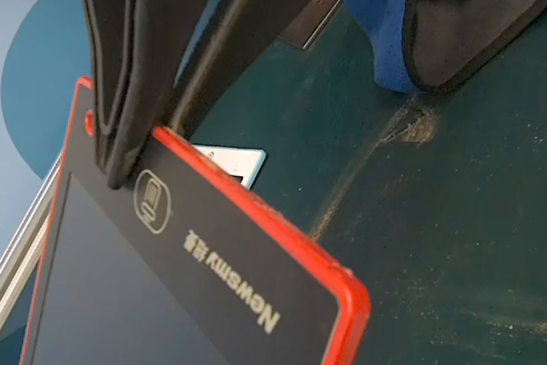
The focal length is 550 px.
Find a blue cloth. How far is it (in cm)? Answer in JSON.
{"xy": [471, 4], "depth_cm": 39.6}
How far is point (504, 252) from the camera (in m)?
0.31
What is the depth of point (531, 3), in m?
0.38
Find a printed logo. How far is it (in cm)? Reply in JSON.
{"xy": [150, 199], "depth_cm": 13.4}
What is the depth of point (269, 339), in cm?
9.5
